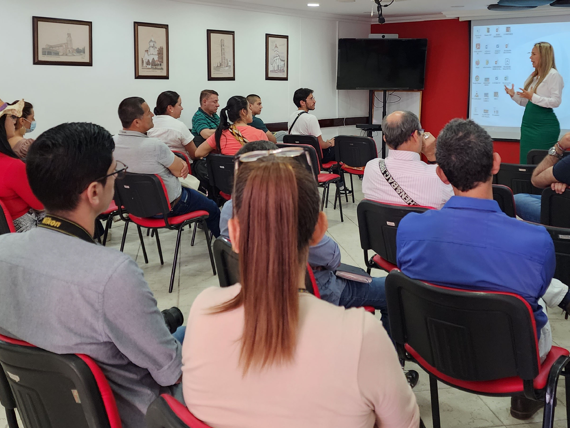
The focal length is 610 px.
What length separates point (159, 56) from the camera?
295 inches

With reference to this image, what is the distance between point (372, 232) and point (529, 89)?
3.71m

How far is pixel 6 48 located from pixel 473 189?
5549 millimetres

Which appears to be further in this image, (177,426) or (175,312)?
(175,312)

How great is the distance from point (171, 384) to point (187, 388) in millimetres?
422

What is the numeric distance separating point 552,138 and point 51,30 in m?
5.21

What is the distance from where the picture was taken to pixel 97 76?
274 inches

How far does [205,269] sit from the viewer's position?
15.1ft

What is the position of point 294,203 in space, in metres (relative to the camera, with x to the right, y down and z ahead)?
(0.02, -0.02, 1.02)

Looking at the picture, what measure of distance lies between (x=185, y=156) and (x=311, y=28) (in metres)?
4.77

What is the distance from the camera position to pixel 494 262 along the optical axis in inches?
69.0

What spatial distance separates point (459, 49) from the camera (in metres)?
9.29

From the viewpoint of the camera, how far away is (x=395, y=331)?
77.1 inches

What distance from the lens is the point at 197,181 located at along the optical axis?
5.08 m

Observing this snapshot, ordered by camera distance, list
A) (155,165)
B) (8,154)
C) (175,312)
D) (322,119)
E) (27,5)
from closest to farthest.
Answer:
1. (175,312)
2. (8,154)
3. (155,165)
4. (27,5)
5. (322,119)

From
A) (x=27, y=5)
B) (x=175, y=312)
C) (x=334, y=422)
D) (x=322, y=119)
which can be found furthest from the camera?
(x=322, y=119)

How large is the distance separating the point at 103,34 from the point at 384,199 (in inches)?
194

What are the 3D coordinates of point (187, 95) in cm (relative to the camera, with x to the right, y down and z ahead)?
(-123, -150, 784)

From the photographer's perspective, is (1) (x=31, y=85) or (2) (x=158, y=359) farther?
(1) (x=31, y=85)

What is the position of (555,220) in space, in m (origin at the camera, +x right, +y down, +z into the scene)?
(1.54, 0.04, 3.38)

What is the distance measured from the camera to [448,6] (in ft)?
27.6

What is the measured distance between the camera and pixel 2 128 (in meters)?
3.26

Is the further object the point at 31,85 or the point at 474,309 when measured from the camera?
the point at 31,85
